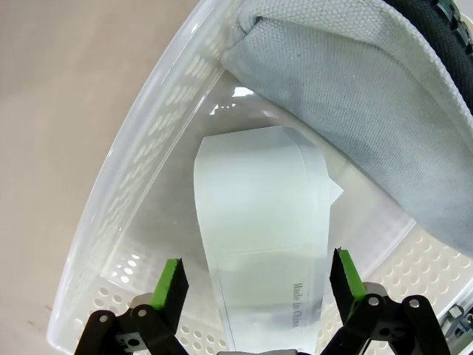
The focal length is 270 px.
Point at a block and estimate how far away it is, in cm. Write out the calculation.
Location: (258, 222)
Edges: (202, 240), (328, 237)
Apparent size = √((328 - 202)² + (240 - 237)²) = 126 px
Actual size ≈ 4.9 cm
Depth = focal length · actual size / apparent size = 270 · 4.9 / 126 = 10.5 cm
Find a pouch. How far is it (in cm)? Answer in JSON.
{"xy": [355, 96], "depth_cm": 9.2}
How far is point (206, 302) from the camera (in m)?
0.20
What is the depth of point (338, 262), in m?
0.13
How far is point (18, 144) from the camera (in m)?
0.15
